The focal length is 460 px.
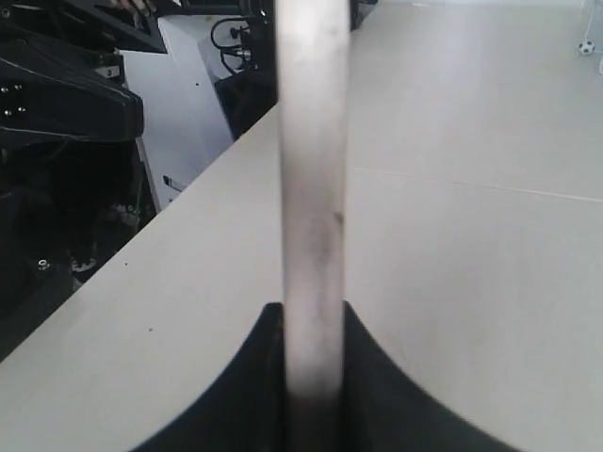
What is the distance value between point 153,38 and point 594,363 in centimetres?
114.2

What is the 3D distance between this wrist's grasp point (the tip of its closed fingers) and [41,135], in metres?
0.20

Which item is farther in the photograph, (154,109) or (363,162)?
(154,109)

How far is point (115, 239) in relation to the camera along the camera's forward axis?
1661 millimetres

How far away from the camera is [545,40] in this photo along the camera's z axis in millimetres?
1188

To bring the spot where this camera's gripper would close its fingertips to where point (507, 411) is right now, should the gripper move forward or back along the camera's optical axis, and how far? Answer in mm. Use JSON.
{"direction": "forward", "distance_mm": 205}

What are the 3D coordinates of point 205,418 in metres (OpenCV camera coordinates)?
(-0.014, 0.032, 0.071)

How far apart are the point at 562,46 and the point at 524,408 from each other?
1086mm

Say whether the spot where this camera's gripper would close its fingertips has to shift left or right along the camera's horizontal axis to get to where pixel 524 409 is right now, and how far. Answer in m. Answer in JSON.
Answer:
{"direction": "right", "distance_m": 0.155}

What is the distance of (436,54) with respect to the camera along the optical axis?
111.1cm

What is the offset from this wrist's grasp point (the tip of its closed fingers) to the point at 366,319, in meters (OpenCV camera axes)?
(0.055, 0.062, 0.280)

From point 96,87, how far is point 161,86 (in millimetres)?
1062

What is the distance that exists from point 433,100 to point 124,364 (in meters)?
0.69

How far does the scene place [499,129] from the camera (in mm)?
733

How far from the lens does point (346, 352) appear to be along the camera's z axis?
9.1 cm

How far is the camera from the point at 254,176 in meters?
0.62

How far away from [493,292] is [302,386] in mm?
386

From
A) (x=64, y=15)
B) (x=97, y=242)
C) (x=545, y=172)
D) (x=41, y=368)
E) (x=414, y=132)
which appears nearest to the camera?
(x=41, y=368)

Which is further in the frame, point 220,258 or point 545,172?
point 545,172

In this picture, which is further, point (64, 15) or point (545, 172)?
point (64, 15)

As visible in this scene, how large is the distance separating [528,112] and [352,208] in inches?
16.91

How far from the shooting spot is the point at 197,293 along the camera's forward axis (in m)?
0.43

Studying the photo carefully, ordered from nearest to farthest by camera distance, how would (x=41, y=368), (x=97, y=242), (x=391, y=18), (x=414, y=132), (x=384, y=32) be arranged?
1. (x=41, y=368)
2. (x=414, y=132)
3. (x=384, y=32)
4. (x=391, y=18)
5. (x=97, y=242)

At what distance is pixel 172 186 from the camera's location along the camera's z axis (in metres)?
1.36

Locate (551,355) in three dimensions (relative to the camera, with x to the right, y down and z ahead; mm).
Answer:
(196, 115, 365)

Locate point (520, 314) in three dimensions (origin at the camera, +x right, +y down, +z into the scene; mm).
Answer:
(189, 92, 402)

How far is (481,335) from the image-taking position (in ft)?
1.25
